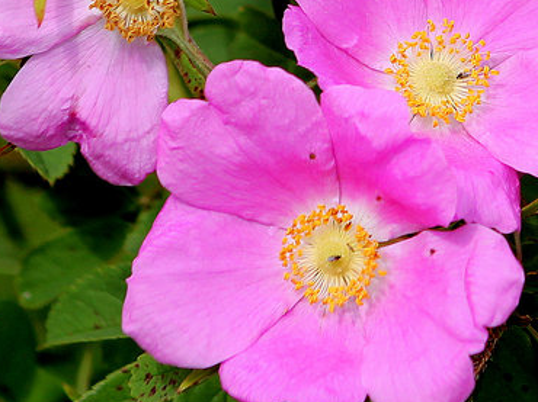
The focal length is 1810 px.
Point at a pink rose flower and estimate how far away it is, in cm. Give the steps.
Pixel: (316, 253)
Edge pixels: (162, 142), (470, 363)
Span in the image = √((470 − 162)² + (363 − 142)²) = 379 px
Actual span ≈ 5.3 cm
Distance = focal length × actual span / span in the image = 1810 × 5.3 / 379 = 25.3 cm
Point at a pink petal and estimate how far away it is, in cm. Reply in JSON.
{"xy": [436, 321], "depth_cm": 24.8}
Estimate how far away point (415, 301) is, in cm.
25.3
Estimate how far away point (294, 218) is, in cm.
26.3
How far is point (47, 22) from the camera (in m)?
0.260
